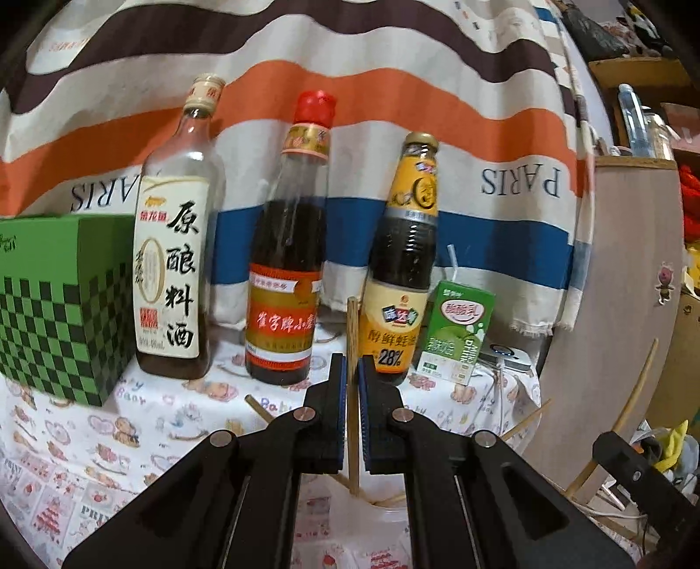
Measured from the camera, point <390, 298> is 23 cm away.
The distance of point <492, 345> from point <390, 298> is about 24 cm.
Point <492, 345> lies at roughly 36 cm from the camera.
